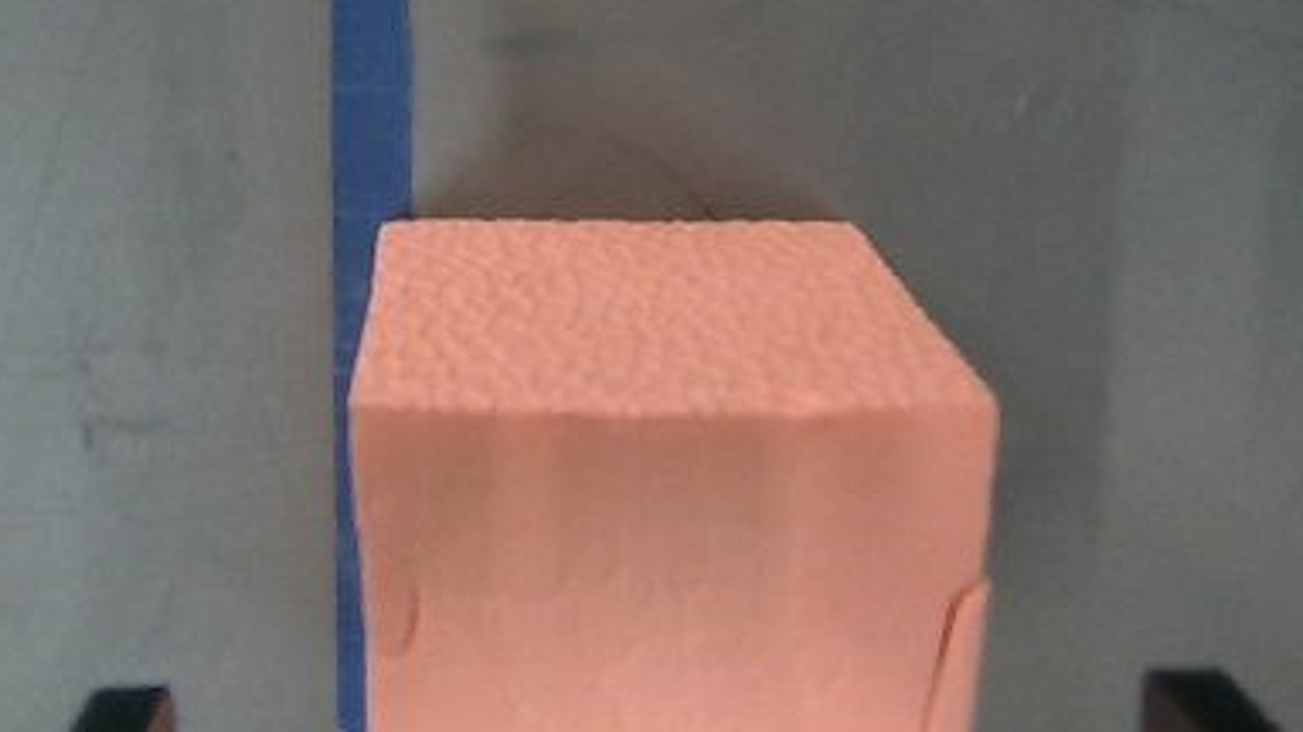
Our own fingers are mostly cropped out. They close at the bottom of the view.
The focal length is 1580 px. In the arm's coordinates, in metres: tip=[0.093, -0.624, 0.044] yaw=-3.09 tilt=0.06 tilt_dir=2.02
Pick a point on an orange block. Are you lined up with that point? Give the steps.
Orange block: pixel (678, 461)
Going straight down, the gripper lands at: (649, 714)
Gap right in the image ≈ 0.002 m
Gap up in the image ≈ 0.032 m
Image right, in the arm's axes = (cos(yaw), sin(yaw)) = (cos(-3.09), sin(-3.09)) = (-0.999, -0.052)
Image up, in the arm's axes = (-sin(yaw), cos(yaw)) = (0.052, -0.999)
Move = gap right × image right + gap up × image up = 0.002 × (-0.999, -0.052) + 0.032 × (0.052, -0.999) = (0.000, -0.032) m
New position = tip + move = (0.093, -0.624) + (0.000, -0.032) = (0.093, -0.656) m
Length of the move = √(0.000² + (-0.032)²) = 0.032 m
Lined up (within 0.02 m)? 0.032 ≥ 0.02, so no
